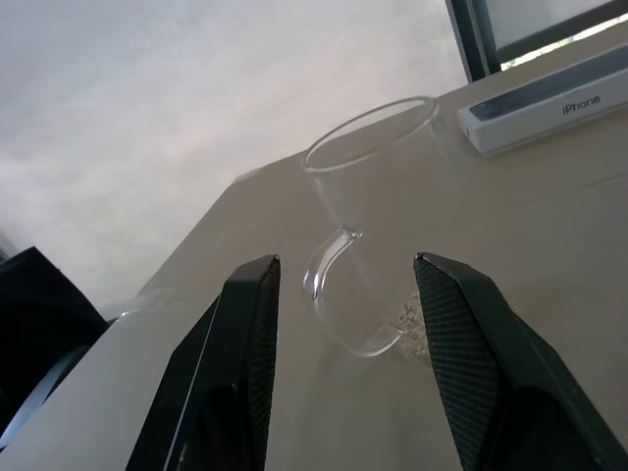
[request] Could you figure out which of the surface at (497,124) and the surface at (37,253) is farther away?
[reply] the surface at (37,253)
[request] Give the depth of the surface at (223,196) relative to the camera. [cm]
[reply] 67.4 centimetres
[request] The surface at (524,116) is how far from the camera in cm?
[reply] 33.1 centimetres
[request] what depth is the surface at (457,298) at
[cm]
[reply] 7.5 centimetres
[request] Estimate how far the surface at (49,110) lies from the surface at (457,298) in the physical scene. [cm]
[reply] 107.4 centimetres
